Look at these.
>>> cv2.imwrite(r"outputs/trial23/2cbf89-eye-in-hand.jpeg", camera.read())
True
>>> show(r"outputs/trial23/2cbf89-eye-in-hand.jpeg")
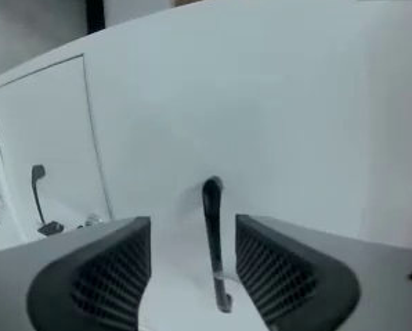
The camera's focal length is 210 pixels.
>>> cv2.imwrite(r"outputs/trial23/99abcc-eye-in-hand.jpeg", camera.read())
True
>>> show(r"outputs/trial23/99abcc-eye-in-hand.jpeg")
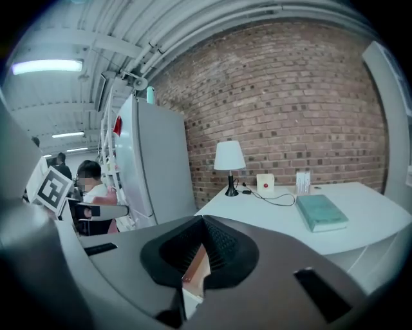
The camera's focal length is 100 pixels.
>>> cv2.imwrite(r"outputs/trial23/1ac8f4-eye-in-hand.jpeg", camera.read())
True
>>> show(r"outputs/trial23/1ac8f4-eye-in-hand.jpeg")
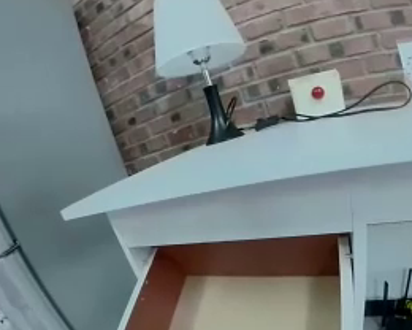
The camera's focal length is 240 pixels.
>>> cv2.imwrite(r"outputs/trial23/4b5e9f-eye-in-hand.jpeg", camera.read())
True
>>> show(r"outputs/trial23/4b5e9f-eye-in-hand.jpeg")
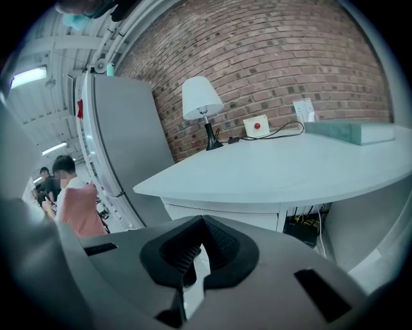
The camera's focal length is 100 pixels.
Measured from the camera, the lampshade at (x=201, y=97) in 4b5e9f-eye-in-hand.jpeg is 13.9 inches away.
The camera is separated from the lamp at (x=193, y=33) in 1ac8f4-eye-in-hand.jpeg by 18.2 inches.
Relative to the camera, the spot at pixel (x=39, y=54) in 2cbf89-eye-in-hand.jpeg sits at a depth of 17.1 inches.
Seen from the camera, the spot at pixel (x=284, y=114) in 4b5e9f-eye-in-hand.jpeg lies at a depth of 17.0 inches.
